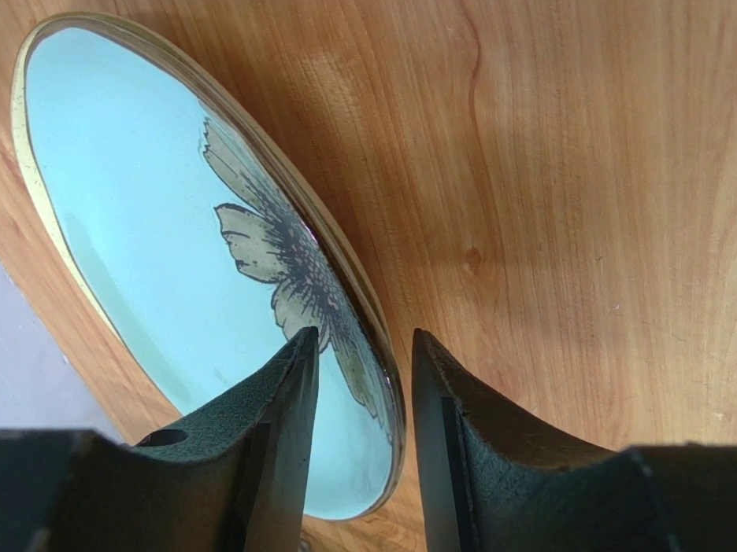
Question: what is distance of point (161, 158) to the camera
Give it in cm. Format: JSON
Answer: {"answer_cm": 17.2}

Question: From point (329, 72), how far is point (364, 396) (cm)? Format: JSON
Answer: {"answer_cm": 9.6}

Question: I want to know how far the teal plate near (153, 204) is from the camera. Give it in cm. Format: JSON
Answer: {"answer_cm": 19.3}

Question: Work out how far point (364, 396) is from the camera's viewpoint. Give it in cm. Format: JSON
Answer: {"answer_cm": 15.6}

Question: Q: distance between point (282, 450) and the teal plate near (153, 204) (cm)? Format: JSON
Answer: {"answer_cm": 14.2}

